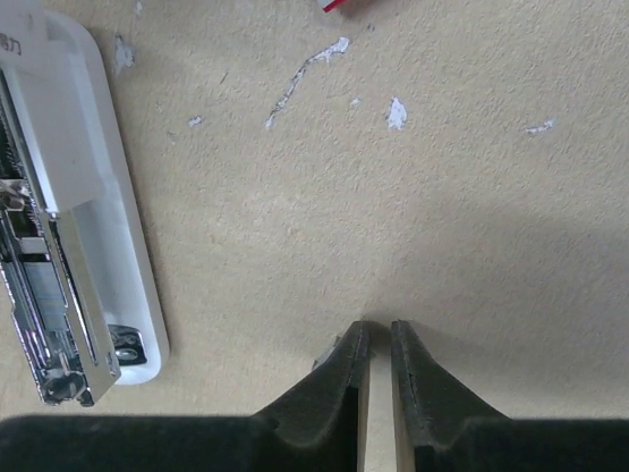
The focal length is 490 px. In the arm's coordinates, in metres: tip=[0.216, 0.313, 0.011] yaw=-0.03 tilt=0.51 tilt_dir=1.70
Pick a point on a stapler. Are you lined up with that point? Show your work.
Stapler: pixel (3, 108)
Where the gripper would land: (381, 326)
Error right in the picture ≈ -0.075 m
Error up in the picture ≈ 0.067 m
Picture right, in the arm's axes = (cos(yaw), sin(yaw)) = (cos(-0.03), sin(-0.03)) = (1.000, -0.030)
Picture up, in the arm's axes = (-sin(yaw), cos(yaw)) = (0.030, 1.000)
Move = error right * picture right + error up * picture up = -0.075 * (1.000, -0.030) + 0.067 * (0.030, 1.000) = (-0.073, 0.069) m
New position = tip + move = (0.216, 0.313) + (-0.073, 0.069) = (0.143, 0.382) m
Distance to move = sqrt((-0.073)^2 + 0.069^2) = 0.100 m
Lined up (within 0.02 m)? 0.100 >= 0.02, so no
